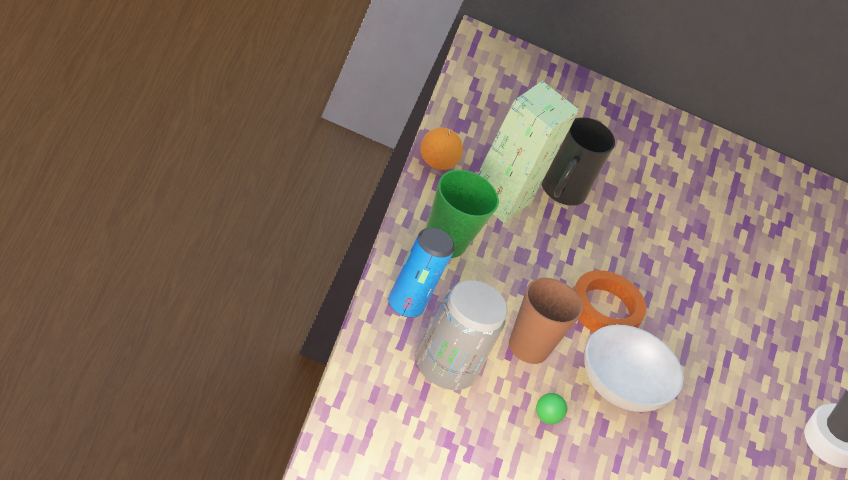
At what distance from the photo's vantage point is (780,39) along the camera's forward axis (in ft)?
14.74

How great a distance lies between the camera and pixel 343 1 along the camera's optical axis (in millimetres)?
5849

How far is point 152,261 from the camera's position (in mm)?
5190

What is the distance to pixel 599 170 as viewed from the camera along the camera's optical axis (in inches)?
170.91

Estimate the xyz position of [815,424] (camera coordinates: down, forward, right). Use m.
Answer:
(0.259, 4.182, 0.550)

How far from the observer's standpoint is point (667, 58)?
4.57 meters

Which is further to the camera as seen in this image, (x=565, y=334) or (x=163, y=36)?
(x=163, y=36)

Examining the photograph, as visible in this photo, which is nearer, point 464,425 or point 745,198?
point 464,425

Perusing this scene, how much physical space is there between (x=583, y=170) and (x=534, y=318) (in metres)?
0.35

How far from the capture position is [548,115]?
164.94 inches

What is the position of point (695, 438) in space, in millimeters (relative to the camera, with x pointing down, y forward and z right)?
(275, 4131, 377)

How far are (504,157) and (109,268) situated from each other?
3.695 feet

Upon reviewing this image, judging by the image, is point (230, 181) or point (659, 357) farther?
point (230, 181)

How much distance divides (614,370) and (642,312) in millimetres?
115

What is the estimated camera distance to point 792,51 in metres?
4.50

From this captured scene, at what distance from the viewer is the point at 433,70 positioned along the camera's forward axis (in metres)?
4.69

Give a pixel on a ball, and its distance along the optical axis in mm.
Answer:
(551, 408), 4024 mm

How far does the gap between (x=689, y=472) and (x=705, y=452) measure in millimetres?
51
